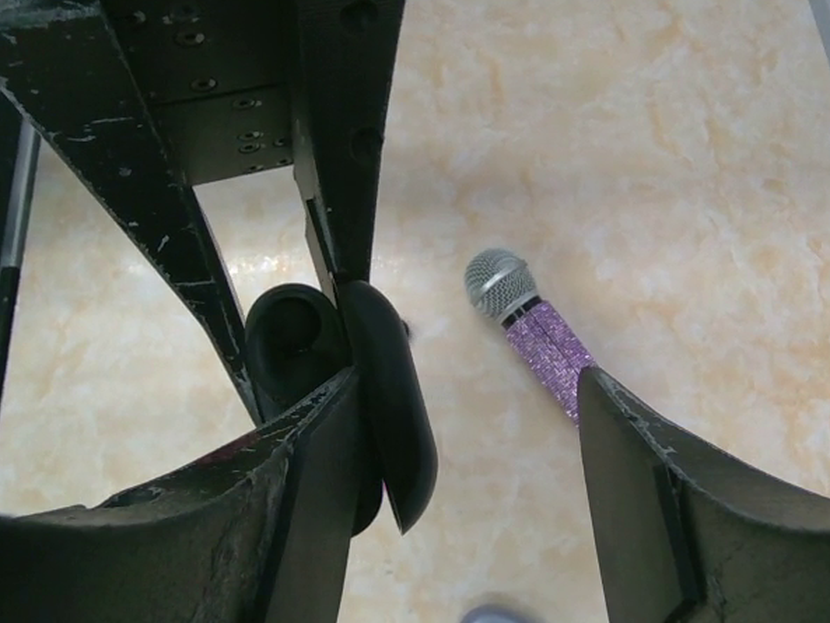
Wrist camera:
the purple glitter microphone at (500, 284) depth along approach from the jaw tips ... 20 cm
required lateral move for the purple glitter microphone ... Right
